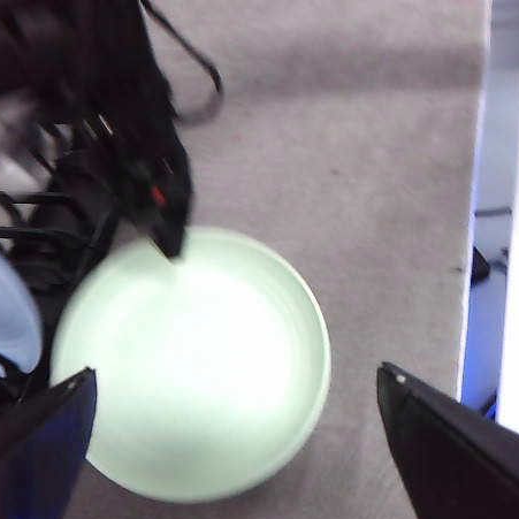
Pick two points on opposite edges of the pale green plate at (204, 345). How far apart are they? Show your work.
Real size ≈ 18.7 cm
Edge pixels: (138, 240), (250, 486)
Size in the image = √((250 - 138)² + (486 - 240)²) = 270 px
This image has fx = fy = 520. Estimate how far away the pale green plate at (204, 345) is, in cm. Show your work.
Distance = focal length × real size / size in the image = 520 × 18.7 / 270 = 36.0 cm
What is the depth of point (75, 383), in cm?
11.7
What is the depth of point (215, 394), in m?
0.362
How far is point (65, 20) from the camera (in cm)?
27.1
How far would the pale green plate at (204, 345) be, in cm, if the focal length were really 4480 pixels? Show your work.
Distance = focal length × real size / size in the image = 4480 × 18.7 / 270 = 310.3 cm
